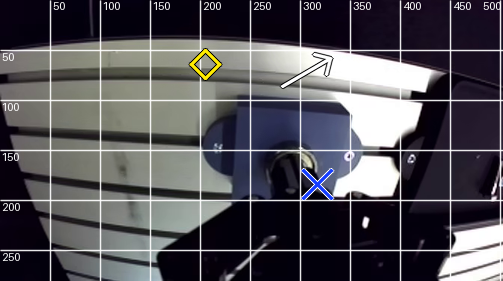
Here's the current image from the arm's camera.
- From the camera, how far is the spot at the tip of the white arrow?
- 0.182 m
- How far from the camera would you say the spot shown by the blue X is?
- 0.150 m
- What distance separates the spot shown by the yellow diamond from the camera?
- 0.185 m
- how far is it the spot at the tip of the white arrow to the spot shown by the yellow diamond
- 0.084 m
